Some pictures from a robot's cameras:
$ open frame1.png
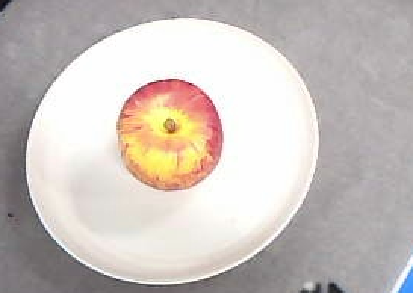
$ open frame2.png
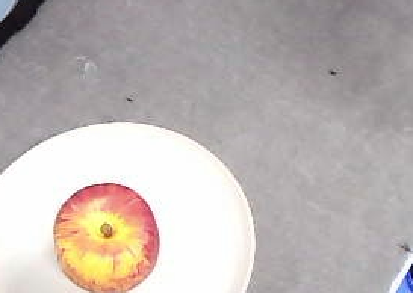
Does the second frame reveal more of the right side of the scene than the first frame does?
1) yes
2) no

1) yes

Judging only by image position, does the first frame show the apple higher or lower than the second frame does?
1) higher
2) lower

1) higher

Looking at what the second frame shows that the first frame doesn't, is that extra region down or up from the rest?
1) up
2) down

1) up

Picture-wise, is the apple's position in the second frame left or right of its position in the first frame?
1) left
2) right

1) left

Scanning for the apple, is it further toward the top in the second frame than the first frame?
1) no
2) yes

1) no

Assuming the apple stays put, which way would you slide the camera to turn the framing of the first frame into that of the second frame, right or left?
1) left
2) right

2) right

